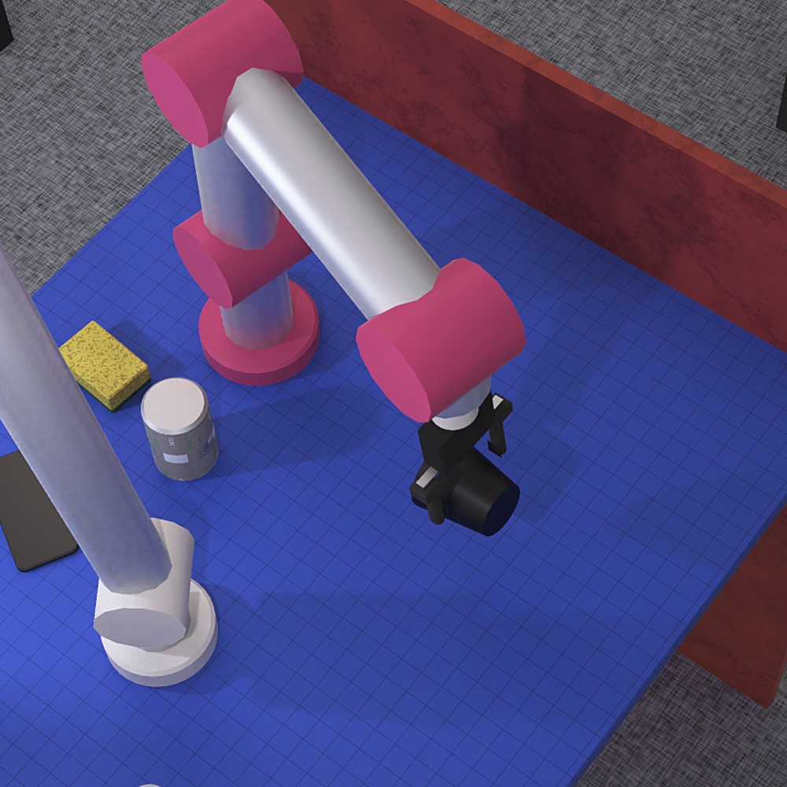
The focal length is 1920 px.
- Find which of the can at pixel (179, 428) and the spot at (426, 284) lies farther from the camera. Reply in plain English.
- Out of the can at pixel (179, 428) and the spot at (426, 284), the one further from the camera is the can at pixel (179, 428).
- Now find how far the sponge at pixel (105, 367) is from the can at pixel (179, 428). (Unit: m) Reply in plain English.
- The vector from the can at pixel (179, 428) to the sponge at pixel (105, 367) has a length of 0.2 meters.
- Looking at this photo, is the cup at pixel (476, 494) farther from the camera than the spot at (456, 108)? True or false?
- false
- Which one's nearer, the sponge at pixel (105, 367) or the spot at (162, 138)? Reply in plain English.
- Comparing how far the sponge at pixel (105, 367) and the spot at (162, 138) are from the camera, the nearer is the sponge at pixel (105, 367).
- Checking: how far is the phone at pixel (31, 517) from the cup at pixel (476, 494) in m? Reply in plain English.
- The direct distance between the phone at pixel (31, 517) and the cup at pixel (476, 494) works out to 0.5 meters.
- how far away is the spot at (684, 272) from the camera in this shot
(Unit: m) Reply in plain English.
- Along the camera's viewing axis, the spot at (684, 272) is 2.2 meters out.
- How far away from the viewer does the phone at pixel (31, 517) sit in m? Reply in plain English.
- The estimated depth of the phone at pixel (31, 517) from the camera is 2.1 meters.
